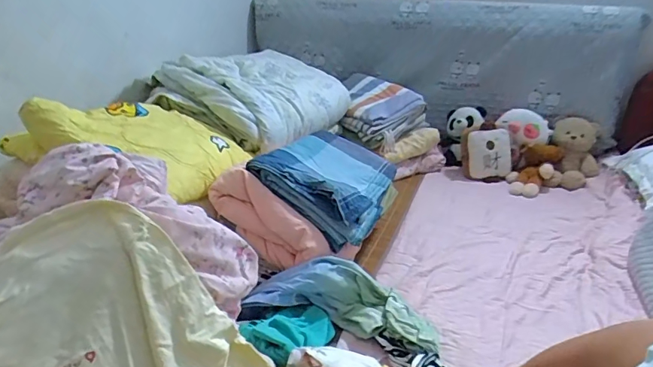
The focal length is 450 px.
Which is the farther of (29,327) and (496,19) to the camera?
(496,19)

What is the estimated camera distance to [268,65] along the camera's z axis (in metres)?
1.429

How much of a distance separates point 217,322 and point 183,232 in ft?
0.412

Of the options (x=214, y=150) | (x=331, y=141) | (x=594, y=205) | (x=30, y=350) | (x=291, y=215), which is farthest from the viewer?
(x=594, y=205)

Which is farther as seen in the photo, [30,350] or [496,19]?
[496,19]

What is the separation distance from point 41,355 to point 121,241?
0.139 m

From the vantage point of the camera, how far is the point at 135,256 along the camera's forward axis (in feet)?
1.722

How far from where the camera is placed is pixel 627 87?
1744mm

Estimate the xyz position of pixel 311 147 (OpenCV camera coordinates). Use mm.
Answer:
(-40, -94, 1150)

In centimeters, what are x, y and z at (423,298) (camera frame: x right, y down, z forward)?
(21.2, 25.2, 97.9)

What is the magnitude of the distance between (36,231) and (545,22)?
1.679 meters

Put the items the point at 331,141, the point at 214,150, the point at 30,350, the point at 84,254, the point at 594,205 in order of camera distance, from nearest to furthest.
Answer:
1. the point at 30,350
2. the point at 84,254
3. the point at 214,150
4. the point at 331,141
5. the point at 594,205

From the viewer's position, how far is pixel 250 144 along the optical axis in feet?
3.860

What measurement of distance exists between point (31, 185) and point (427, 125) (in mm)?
1378

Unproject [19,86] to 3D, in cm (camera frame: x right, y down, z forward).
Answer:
(-78.2, -24.7, 113.9)

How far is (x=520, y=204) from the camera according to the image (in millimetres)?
1454

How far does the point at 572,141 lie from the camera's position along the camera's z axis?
1.631 m

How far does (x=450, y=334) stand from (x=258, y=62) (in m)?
0.977

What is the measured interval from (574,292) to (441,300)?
0.322 metres

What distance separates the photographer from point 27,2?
1084 millimetres

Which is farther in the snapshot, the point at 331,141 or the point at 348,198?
the point at 331,141

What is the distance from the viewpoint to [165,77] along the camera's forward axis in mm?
1325

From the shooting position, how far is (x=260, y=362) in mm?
605
